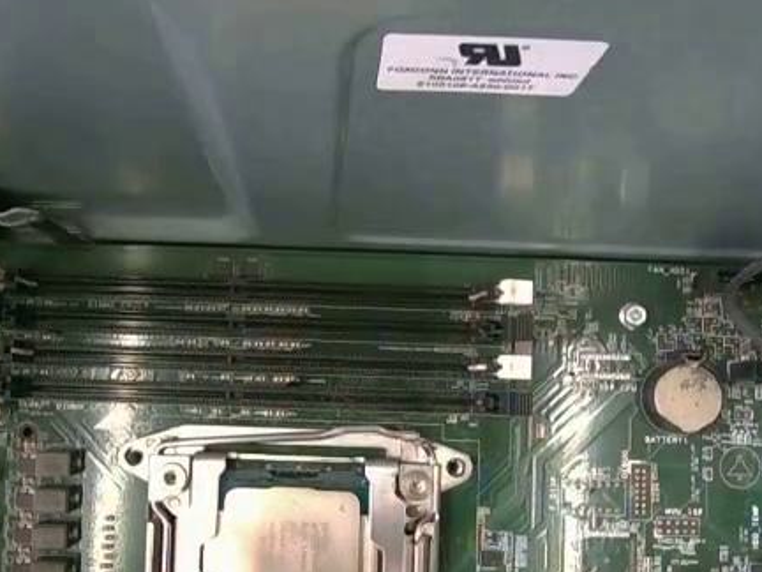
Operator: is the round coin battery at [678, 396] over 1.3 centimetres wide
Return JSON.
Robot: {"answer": true}
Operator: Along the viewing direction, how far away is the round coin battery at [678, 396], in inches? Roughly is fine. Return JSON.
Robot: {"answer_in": 8}
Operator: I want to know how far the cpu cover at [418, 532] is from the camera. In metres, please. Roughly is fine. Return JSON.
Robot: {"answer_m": 0.20}
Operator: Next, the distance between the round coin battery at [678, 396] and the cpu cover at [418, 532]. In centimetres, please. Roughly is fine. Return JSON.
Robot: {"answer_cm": 8}
